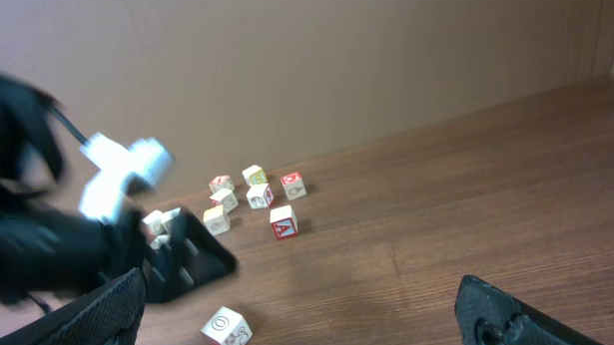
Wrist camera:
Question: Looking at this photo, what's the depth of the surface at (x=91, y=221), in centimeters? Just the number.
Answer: 21.5

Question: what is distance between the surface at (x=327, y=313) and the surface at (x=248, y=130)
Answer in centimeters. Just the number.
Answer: 39.1

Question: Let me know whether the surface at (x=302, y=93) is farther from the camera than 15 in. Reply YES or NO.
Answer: YES

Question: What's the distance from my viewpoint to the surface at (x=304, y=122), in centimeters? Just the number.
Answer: 60.4

